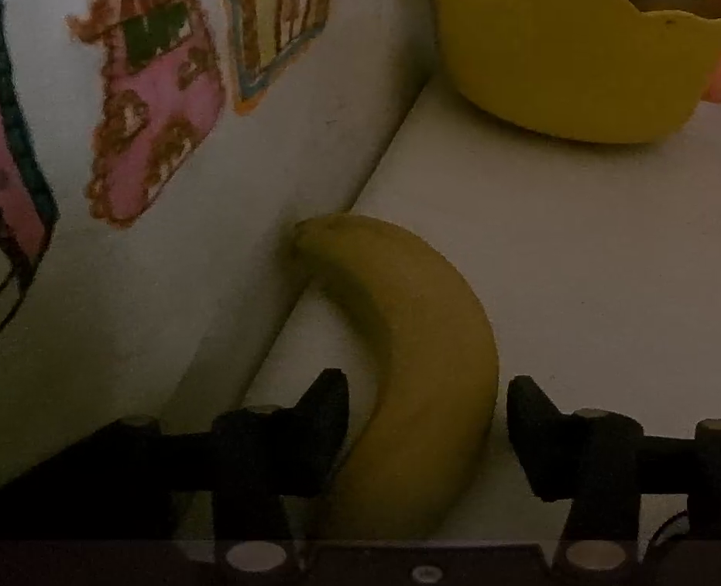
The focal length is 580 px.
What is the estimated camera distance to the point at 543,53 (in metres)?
0.263

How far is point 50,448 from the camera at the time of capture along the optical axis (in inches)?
3.49

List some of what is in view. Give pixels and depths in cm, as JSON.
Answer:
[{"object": "wall", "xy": [283, 149], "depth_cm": 17.7}]

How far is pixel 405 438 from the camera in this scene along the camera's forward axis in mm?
138

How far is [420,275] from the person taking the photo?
0.176 meters

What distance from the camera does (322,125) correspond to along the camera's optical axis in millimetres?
210

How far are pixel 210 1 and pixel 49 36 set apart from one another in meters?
0.050

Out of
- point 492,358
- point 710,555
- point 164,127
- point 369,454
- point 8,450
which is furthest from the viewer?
point 492,358

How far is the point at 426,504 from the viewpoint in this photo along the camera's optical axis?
132 millimetres

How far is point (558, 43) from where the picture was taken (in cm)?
25.4

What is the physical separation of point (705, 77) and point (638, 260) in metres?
0.133

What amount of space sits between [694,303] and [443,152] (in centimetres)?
15.6

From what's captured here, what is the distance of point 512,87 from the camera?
29.1 cm

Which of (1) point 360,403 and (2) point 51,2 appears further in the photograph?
(1) point 360,403

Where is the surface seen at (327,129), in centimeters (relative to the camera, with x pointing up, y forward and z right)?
(6.3, 21.8, -1.3)

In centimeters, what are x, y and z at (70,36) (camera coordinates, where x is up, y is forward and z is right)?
(3.9, 7.7, -4.7)

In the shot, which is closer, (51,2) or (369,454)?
(51,2)

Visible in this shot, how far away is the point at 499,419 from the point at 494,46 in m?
0.203
